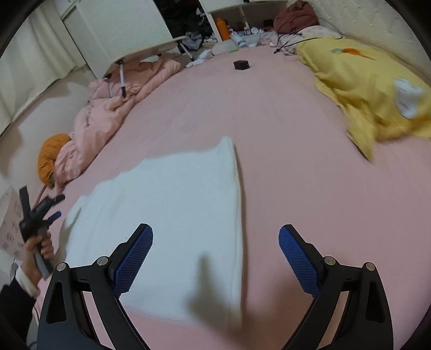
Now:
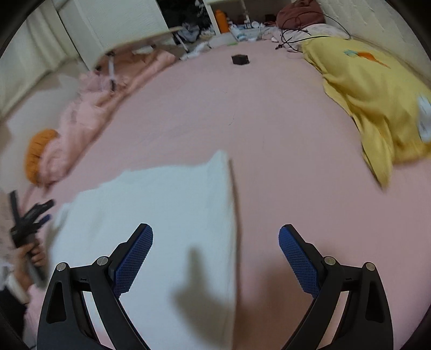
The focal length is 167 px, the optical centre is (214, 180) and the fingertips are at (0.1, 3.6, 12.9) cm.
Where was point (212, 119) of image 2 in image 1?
[217, 117]
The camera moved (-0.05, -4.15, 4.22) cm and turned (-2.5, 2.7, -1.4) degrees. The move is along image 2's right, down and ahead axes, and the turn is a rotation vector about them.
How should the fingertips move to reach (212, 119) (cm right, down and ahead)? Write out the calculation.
In image 1: (217, 117)
Lens distortion: too large to triangulate
Estimated depth ~ 32.6 cm
Right of the camera ~ -0.3 cm
Down from the camera ~ -12.5 cm
Offset = (right, down, depth) - fingertips = (-0.3, -12.5, 32.6) - (0.1, 3.6, 12.9) = (-0.4, -16.1, 19.7) cm
Between the fingers? no
